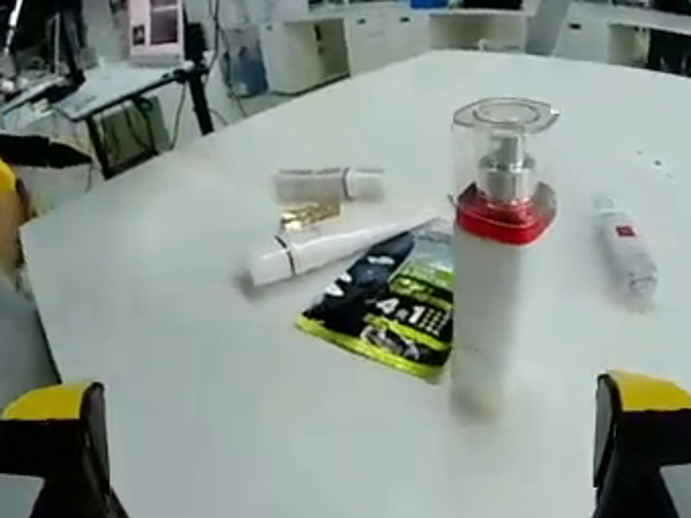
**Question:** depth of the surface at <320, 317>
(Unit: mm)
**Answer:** Looks like 319 millimetres.

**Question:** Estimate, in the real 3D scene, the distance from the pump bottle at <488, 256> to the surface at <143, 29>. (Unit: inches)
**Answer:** About 38.6 inches.

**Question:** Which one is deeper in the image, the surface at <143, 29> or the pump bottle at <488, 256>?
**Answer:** The surface at <143, 29> lies farther out.

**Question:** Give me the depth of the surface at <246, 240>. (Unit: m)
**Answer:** Around 0.430 metres.

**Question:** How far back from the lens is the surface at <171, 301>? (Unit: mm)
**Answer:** Somewhere near 361 millimetres.

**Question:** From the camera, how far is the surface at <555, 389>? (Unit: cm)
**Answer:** I'd estimate 23.2 centimetres.

